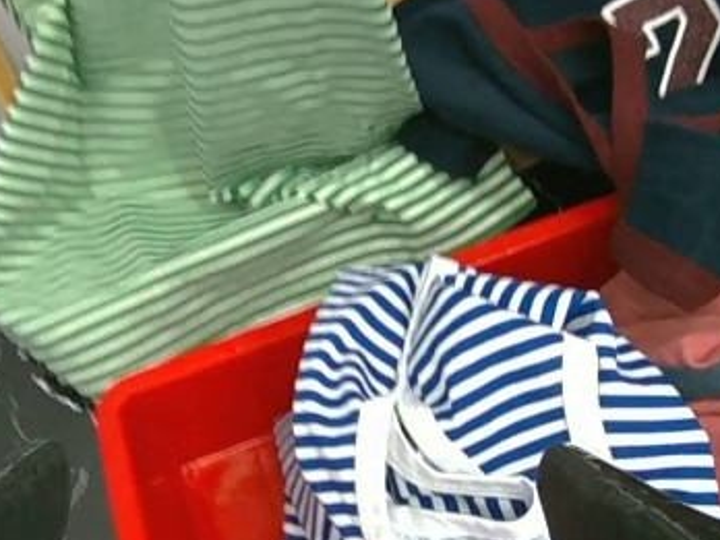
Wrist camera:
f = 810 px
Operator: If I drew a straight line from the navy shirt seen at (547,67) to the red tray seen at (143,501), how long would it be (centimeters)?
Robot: approx. 29.3 centimetres
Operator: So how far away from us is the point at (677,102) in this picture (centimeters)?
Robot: approx. 41.8 centimetres
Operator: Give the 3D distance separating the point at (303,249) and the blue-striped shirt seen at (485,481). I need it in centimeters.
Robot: approx. 22.4 centimetres
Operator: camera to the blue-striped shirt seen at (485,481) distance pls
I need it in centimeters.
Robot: approx. 30.0 centimetres
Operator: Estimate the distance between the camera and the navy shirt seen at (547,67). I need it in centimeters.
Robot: approx. 42.8 centimetres
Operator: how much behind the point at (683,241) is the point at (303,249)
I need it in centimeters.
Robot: approx. 16.5 centimetres
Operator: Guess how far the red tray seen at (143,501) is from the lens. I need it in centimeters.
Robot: approx. 35.6 centimetres
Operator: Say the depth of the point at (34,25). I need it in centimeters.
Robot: approx. 45.5 centimetres
